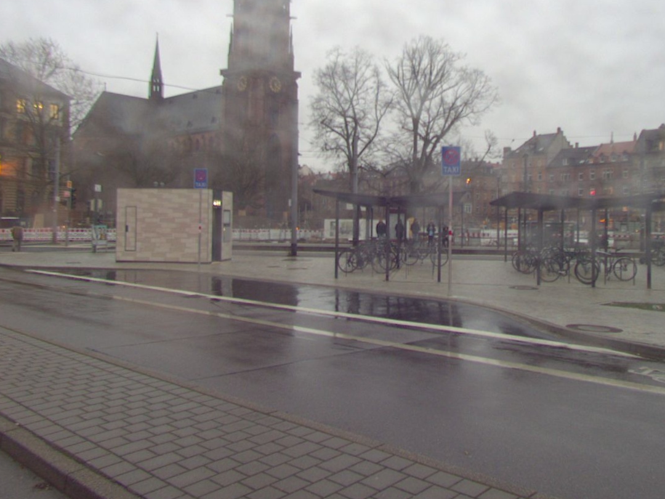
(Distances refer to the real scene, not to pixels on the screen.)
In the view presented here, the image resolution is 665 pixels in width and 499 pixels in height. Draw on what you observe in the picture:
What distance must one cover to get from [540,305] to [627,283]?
295 inches

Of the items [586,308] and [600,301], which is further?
[600,301]

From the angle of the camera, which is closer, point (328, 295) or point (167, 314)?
point (328, 295)

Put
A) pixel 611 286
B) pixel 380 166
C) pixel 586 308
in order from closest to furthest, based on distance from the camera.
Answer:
pixel 586 308 < pixel 611 286 < pixel 380 166

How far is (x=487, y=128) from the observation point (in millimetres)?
12884

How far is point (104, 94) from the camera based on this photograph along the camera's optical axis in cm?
6895

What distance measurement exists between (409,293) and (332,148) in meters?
54.0

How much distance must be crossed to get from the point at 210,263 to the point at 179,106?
6.56 metres

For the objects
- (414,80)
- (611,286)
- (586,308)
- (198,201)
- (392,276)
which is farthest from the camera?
(414,80)

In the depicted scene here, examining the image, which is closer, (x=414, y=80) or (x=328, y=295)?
(x=328, y=295)

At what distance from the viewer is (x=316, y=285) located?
15.8 meters

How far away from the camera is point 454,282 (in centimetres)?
1781

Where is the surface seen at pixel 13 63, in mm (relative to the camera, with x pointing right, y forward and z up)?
(-34523, 67896, 19705)

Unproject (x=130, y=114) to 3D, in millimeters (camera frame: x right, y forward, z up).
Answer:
(-24448, 75297, 16017)

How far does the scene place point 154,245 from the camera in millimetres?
23947

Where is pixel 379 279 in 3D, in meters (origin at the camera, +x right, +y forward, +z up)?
(1.42, 18.37, -0.86)

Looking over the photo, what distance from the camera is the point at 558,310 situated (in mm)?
11376

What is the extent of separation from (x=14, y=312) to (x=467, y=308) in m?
7.82

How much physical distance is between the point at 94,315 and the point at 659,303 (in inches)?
462

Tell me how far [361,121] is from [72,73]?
32456 millimetres

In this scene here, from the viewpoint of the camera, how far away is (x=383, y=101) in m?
59.6

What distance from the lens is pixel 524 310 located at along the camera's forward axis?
35.5ft

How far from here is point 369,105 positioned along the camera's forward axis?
221ft
